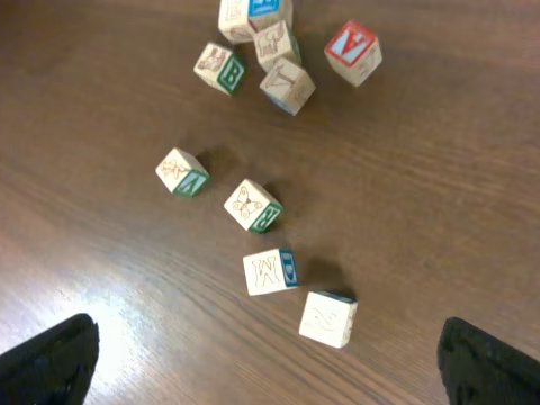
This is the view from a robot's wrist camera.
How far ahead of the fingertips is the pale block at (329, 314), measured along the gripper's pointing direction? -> Depth-wise, along the approach, the pale block at (329, 314) lies in front of the fingers by 12.3 cm.
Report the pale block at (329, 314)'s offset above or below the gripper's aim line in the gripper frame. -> The TCP, moving up or down in the end effector's frame to center on the pale block at (329, 314), needs to go 10.2 cm down.
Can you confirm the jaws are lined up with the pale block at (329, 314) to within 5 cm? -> Nope.
